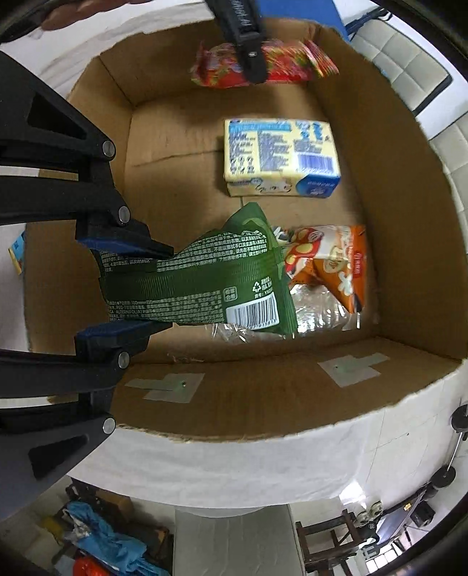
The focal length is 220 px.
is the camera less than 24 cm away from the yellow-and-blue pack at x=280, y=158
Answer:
Yes
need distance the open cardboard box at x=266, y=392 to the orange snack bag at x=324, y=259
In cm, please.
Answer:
8.7
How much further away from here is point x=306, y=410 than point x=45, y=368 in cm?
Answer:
4.8
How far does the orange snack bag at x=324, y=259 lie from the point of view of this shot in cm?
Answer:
12.9
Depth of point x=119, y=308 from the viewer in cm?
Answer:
10.4
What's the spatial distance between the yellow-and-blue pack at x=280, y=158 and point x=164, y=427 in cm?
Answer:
18.3
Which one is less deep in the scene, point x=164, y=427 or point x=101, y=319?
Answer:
point x=164, y=427
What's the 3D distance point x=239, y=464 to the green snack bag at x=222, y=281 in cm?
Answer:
20.2
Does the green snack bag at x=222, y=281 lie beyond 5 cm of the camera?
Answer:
Yes
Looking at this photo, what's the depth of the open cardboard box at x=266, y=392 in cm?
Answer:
11.5
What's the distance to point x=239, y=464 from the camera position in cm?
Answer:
17.7
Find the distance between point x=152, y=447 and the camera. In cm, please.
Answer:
18.5
